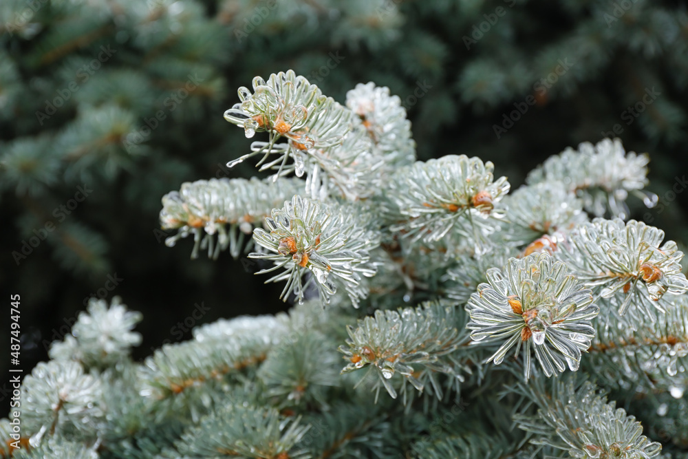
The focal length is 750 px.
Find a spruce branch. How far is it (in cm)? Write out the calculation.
Location: (209, 357)
Opposite edges: (140, 391), (285, 321)
Span in pixels = sqrt((285 - 140)^2 + (391 - 321)^2) = 161 px
True span ≈ 6.5 cm
Distance = focal length * true span / span in pixels = 750 * 6.5 / 161 = 30.3 cm
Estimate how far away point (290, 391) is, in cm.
28.4
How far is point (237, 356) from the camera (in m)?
0.31
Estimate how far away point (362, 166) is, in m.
0.26
